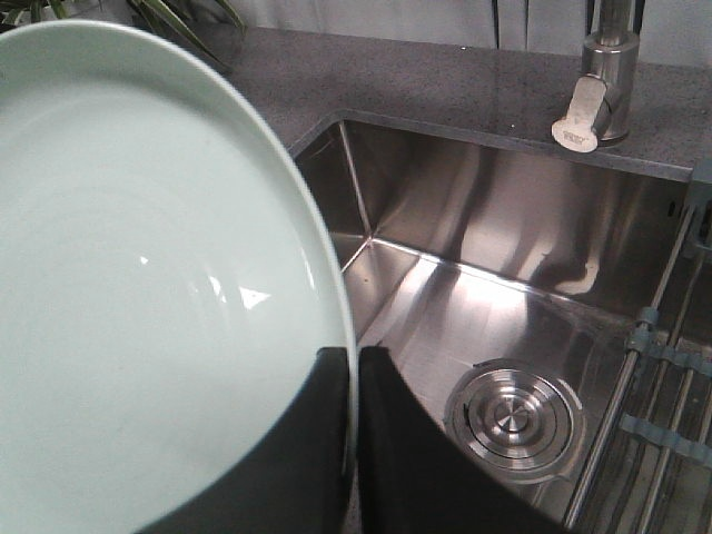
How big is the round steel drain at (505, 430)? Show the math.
True size: about 10.9 cm
Endpoints: (487, 464), (536, 374)
Apparent size = sqrt((536 - 487)^2 + (464 - 374)^2) = 102 px
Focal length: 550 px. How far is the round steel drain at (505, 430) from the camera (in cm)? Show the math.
Distance = focal length * true size / apparent size = 550 * 10.9 / 102 = 58.8 cm
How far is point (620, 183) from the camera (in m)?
0.511
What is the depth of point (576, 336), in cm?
60.9
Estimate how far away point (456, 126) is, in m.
0.586
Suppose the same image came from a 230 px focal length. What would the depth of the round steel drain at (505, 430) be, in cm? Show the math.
Distance = focal length * true size / apparent size = 230 * 10.9 / 102 = 24.6 cm
